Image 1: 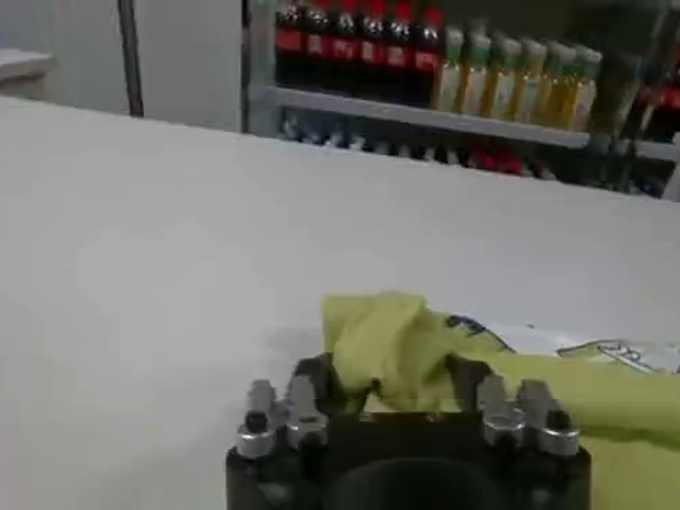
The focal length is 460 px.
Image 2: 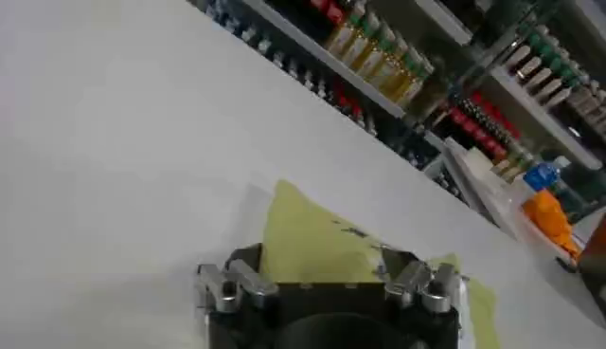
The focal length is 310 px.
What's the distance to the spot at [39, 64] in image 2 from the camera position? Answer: 21.4 cm.
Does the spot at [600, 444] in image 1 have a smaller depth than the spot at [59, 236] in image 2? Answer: Nope.
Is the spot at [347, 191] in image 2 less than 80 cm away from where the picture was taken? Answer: Yep.
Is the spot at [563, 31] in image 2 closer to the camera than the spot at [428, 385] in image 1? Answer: Nope.
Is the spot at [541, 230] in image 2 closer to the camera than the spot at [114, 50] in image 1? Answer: Yep.
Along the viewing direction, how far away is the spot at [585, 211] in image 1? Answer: 40.6 cm.
